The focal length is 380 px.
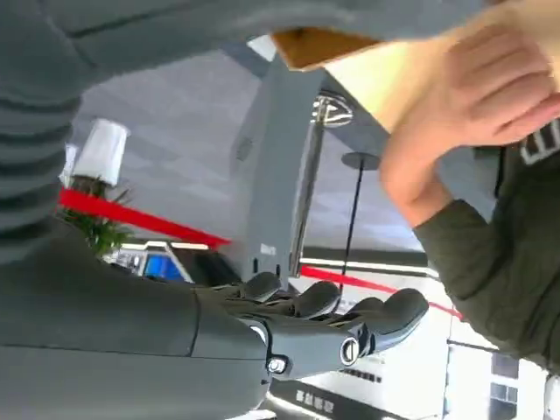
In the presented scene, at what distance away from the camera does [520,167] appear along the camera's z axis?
67.4cm

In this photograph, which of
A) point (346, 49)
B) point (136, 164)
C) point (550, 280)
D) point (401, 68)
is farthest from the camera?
point (136, 164)

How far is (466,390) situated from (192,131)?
4.868 metres

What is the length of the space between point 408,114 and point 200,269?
2.899 ft

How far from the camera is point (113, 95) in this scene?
2392mm

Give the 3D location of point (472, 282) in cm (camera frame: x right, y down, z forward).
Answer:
(31.6, 11.8, 59.4)

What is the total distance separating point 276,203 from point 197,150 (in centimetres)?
186.9

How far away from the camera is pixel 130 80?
7.063 ft

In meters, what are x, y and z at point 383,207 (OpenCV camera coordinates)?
(0.993, -0.020, 3.551)

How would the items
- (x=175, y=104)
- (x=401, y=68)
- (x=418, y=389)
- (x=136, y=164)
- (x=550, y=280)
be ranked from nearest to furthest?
(x=401, y=68)
(x=550, y=280)
(x=175, y=104)
(x=136, y=164)
(x=418, y=389)

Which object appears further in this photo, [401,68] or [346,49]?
[401,68]

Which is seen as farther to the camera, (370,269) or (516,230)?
(370,269)

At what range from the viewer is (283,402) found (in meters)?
5.918

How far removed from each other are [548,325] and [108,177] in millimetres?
2752

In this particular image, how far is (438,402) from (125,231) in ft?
15.033

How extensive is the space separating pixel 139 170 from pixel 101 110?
1.232 m

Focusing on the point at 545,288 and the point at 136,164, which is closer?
the point at 545,288

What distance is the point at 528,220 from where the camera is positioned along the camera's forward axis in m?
0.589

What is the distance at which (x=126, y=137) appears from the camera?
302.4 cm

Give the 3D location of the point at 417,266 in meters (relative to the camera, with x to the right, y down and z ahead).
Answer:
(1.961, 0.803, 5.234)

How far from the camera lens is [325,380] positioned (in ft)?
18.167

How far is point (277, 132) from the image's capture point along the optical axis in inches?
53.19

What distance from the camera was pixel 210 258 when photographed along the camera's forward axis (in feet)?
4.305
